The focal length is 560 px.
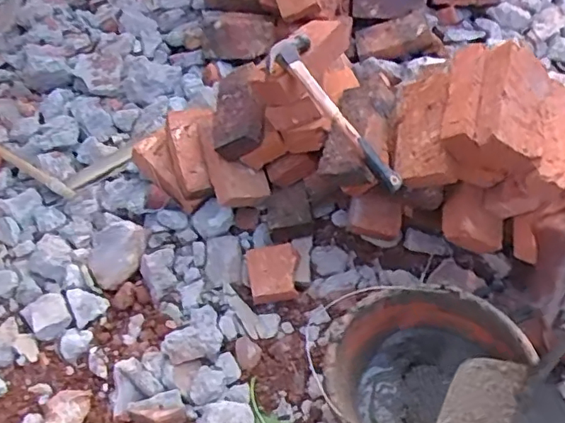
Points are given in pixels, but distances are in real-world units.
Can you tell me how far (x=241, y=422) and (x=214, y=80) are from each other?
0.659 metres

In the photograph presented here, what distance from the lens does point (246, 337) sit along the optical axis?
2.856 ft

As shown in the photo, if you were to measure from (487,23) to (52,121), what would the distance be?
0.943m

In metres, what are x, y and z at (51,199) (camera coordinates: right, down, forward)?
(-0.410, -0.021, 0.998)

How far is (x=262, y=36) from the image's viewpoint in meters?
1.133

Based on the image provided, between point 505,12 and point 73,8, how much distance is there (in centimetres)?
98.1

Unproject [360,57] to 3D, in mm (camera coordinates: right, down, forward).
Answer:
(163, -323, 1181)

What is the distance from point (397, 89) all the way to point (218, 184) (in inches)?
17.51

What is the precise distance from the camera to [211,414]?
0.775 metres

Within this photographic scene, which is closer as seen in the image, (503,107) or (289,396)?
(503,107)

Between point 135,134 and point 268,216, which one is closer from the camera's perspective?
point 268,216

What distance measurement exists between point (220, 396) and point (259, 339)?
0.335 ft

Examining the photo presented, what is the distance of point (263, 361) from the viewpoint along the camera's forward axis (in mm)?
857

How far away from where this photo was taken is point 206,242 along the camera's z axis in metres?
0.956

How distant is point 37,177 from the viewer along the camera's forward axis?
1026mm

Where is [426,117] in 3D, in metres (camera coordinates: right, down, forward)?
(0.203, -0.132, 0.793)

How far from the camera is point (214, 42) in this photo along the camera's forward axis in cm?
112.9

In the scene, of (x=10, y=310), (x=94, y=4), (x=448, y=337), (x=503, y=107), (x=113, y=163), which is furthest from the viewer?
(x=94, y=4)

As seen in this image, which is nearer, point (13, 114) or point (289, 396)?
point (289, 396)

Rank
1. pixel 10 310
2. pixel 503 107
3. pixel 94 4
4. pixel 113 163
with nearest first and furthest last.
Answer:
pixel 503 107 < pixel 10 310 < pixel 113 163 < pixel 94 4

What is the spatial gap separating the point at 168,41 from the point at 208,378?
0.744 m

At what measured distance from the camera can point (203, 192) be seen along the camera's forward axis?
37.27 inches

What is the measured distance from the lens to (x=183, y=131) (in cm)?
96.0
